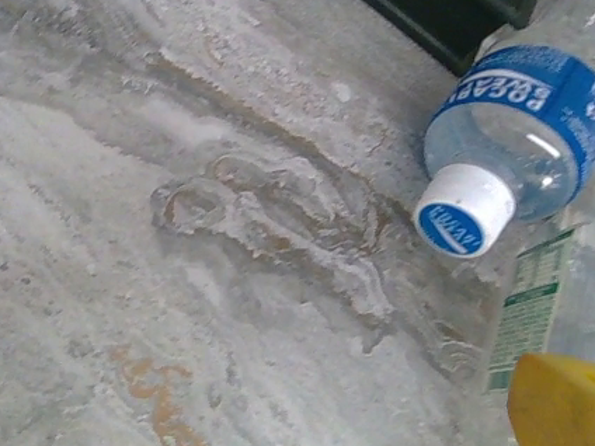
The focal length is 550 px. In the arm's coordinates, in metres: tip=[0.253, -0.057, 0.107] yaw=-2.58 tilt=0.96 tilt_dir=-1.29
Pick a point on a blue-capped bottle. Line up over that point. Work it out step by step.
Blue-capped bottle: pixel (517, 138)
Going straight down, the gripper lands at: (122, 417)
Gap right in the picture ≈ 0.129 m
Gap up in the picture ≈ 0.095 m
Picture right, in the arm's axes = (cos(yaw), sin(yaw)) = (cos(-2.58), sin(-2.58)) = (-0.846, -0.533)
Picture up, in the arm's axes = (-sin(yaw), cos(yaw)) = (0.533, -0.846)
Move = gap right · picture right + gap up · picture up = 0.129 · (-0.846, -0.533) + 0.095 · (0.533, -0.846) = (-0.058, -0.149) m
Goal = tip + move = (0.253, -0.057) + (-0.058, -0.149) = (0.195, -0.206) m
Distance to move = √((-0.058)² + (-0.149)²) = 0.160 m
Lined up already (within 0.02 m)? 0.160 ≥ 0.02, so no
